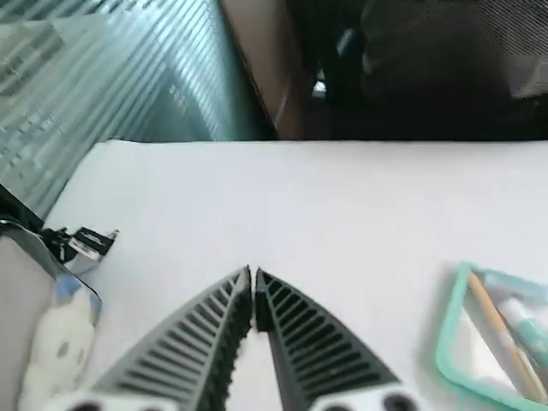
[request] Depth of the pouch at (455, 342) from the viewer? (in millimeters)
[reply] around 355 mm
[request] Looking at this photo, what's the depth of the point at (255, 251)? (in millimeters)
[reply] around 429 mm
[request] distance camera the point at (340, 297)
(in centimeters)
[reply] around 38.9 cm
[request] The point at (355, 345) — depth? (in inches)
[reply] around 3.4 in
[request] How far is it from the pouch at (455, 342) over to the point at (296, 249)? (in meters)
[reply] around 0.172 m
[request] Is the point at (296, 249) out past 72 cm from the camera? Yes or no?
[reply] no
